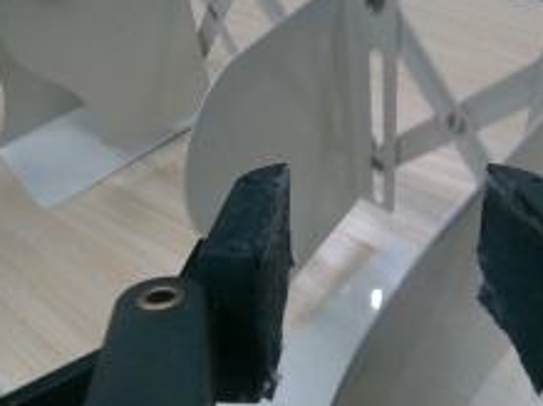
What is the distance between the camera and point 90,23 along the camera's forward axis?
0.970ft

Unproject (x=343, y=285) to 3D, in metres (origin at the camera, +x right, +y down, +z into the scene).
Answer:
(0.039, 0.044, 0.292)

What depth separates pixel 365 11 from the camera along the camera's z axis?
7.94 inches

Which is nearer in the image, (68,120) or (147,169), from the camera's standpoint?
(147,169)

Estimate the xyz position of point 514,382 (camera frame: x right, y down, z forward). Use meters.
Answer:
(0.113, 0.084, 0.243)

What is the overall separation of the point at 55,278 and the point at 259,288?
0.28 metres

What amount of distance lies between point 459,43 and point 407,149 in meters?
0.23

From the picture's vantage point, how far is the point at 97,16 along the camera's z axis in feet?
0.97

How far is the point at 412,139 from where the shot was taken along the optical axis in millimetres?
250

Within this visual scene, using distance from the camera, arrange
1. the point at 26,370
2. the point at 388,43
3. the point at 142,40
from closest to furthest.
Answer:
the point at 388,43 < the point at 26,370 < the point at 142,40

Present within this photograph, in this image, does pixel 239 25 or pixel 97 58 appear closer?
pixel 97 58

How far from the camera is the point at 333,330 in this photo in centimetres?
27.5

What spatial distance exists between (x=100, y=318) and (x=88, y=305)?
0.01 meters

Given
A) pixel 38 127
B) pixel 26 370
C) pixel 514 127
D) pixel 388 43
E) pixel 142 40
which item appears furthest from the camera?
pixel 38 127

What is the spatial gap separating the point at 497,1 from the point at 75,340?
0.44 meters

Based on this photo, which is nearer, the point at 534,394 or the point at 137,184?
the point at 534,394

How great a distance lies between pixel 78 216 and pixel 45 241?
0.02 metres

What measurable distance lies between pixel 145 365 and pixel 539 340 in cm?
5.2

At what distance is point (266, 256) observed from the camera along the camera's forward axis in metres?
0.08

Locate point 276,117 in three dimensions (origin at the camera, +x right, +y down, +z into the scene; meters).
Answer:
(0.002, -0.035, 0.216)

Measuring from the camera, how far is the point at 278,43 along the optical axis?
0.20 meters

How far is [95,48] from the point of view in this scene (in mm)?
307

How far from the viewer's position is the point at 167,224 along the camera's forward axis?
340mm
